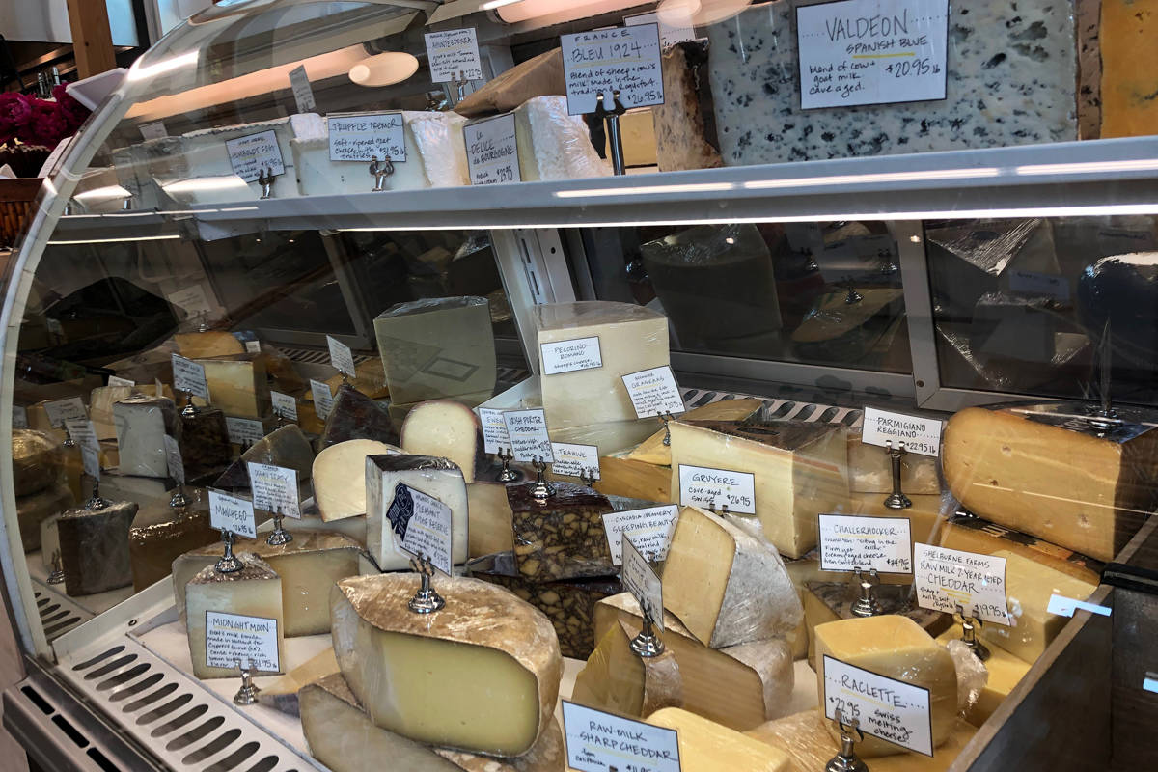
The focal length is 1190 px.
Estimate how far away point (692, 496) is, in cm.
112.5
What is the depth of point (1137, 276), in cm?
87.5
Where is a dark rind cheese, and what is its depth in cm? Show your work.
Location: (560, 533)
Opposite edges: (508, 500), (615, 568)
Size in the image = sqrt((615 - 508)^2 + (568 - 500)^2) = 127 px
Physical size: about 11.9 cm
Distance from the camera = focal length * physical size / size in the image = 1190 * 11.9 / 127 = 111.5 cm
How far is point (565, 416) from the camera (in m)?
1.30
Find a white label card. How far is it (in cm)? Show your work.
Location: (879, 705)
Opposite edges: (824, 675), (932, 735)
Size in the image = sqrt((932 - 824)^2 + (735 - 675)^2) = 124 px
Physical size: about 8.8 cm
Distance from the camera = focal length * physical size / size in the image = 1190 * 8.8 / 124 = 84.5 cm
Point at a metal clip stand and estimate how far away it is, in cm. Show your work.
Location: (613, 128)
Opposite edges: (601, 92), (620, 175)
Size in the image = sqrt((620 - 601)^2 + (175 - 92)^2) = 85 px
Physical size: about 7.5 cm
Distance from the camera = focal length * physical size / size in the image = 1190 * 7.5 / 85 = 105.0 cm
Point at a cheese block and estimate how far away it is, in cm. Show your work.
Location: (448, 662)
Opposite edges: (332, 616), (552, 703)
Size in the image = sqrt((552 - 332)^2 + (703 - 616)^2) = 237 px
Physical size: about 18.6 cm
Distance from the camera = focal length * physical size / size in the image = 1190 * 18.6 / 237 = 93.4 cm
